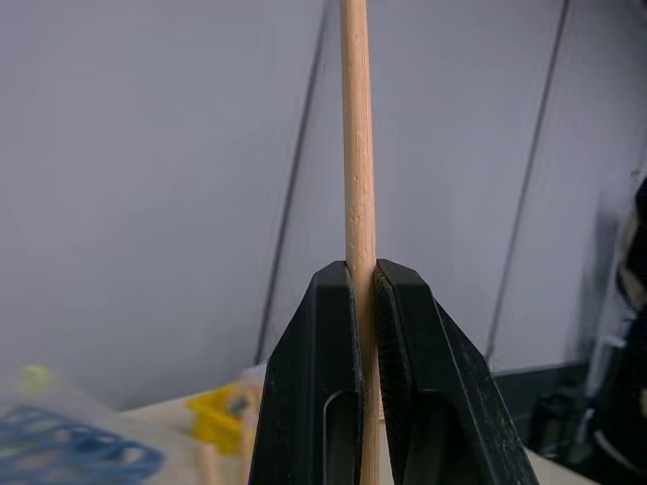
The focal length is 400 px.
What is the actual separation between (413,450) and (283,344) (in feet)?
0.088

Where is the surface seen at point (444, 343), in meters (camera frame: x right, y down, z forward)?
(0.020, 0.016, 0.066)

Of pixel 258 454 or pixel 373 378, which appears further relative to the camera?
pixel 373 378

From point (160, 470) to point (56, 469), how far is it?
7.8cm

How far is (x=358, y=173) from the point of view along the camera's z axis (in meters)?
0.096

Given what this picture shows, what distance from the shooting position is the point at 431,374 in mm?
61

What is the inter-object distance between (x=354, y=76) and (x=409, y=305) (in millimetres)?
59

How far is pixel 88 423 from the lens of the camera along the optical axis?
1.157 feet

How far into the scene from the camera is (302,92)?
94.7 centimetres

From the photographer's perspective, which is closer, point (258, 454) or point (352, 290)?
point (258, 454)

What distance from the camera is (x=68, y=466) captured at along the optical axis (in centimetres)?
29.9

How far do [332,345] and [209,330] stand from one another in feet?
2.825

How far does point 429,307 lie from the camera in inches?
2.84

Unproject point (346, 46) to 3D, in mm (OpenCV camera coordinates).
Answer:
(6, -50, 101)

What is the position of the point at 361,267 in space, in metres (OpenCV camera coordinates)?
(0.009, 0.005, 0.091)

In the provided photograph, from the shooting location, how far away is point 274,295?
3.311 feet

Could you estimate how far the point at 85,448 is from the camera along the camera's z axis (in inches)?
12.55

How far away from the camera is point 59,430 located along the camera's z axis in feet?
1.093

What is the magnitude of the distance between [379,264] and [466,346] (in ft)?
0.094
